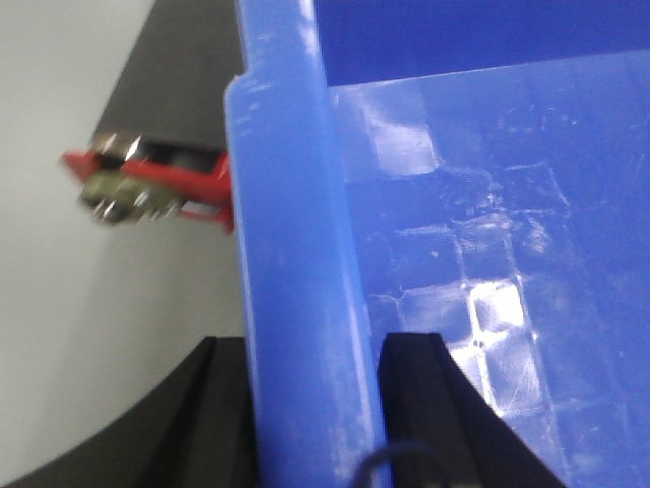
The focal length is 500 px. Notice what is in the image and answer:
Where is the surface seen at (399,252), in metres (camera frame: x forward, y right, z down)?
(0.266, 0.046, 0.015)

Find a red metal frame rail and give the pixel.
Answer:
(174, 183)

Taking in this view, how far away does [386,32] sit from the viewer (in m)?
0.26

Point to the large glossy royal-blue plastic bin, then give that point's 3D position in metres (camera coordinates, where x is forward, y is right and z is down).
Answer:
(457, 255), at (0.256, 0.073, 0.016)

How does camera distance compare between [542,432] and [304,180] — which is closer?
[304,180]

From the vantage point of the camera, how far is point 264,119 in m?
0.11

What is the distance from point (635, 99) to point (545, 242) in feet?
0.40

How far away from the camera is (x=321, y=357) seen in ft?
0.28

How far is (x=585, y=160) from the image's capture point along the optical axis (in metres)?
0.28

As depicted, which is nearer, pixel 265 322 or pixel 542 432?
pixel 265 322

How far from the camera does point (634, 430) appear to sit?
259 millimetres

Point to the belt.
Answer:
(194, 71)

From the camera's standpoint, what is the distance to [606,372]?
0.851 feet

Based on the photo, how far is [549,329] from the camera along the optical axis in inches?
9.57

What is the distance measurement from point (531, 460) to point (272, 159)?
2.66 inches

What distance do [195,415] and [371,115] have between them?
0.23 meters

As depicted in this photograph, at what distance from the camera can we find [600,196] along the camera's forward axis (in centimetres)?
27.5

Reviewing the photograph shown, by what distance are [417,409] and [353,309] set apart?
1.9cm

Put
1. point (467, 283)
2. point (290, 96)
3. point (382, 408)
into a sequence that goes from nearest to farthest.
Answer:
1. point (382, 408)
2. point (290, 96)
3. point (467, 283)

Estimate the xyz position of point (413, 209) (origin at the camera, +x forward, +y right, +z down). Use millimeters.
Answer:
(267, 53, -7)
